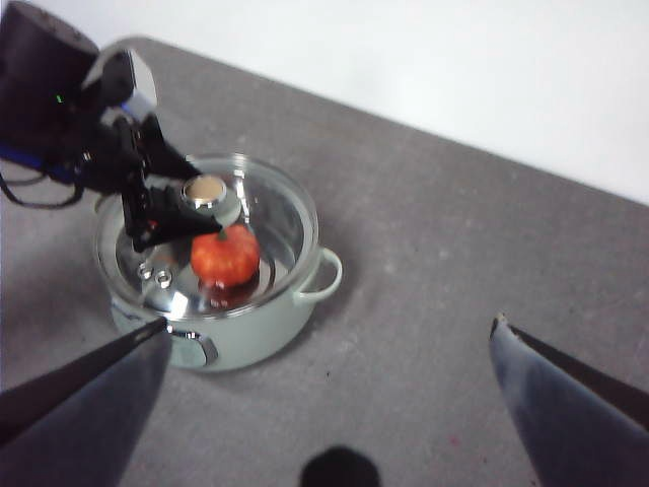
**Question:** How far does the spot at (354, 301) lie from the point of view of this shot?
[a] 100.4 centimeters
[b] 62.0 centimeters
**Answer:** [b]

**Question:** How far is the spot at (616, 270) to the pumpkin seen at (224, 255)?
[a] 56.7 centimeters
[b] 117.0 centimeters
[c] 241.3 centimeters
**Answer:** [a]

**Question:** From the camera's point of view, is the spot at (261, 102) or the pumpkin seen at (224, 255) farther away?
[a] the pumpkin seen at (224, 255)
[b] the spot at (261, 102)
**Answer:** [b]

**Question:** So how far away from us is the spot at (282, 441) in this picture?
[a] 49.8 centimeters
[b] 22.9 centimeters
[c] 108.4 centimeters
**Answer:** [a]

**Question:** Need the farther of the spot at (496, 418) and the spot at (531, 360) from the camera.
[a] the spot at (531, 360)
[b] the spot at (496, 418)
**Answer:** [b]

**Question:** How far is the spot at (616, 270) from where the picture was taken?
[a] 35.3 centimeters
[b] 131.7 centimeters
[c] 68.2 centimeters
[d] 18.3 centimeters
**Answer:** [c]

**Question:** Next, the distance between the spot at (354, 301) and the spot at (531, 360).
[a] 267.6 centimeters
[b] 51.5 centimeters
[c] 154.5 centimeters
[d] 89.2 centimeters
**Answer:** [b]

